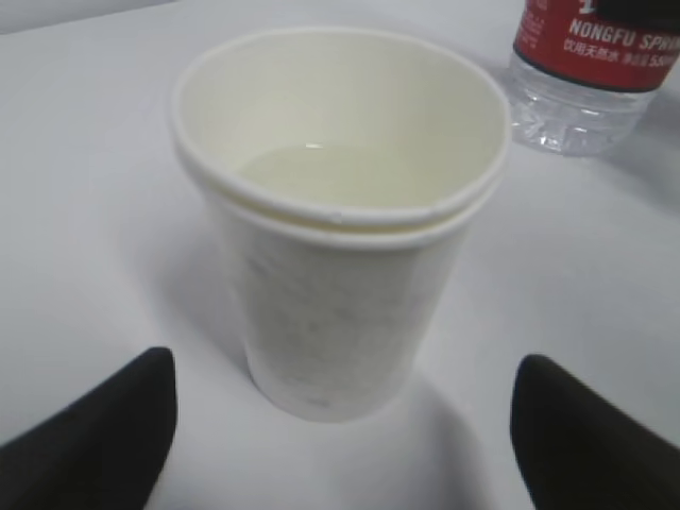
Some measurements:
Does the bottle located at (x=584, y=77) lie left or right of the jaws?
My answer: right.
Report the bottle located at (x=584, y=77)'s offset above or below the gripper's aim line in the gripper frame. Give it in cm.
You'd move 5.6 cm up.
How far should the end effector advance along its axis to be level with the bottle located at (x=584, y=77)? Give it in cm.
Around 13.4 cm forward.
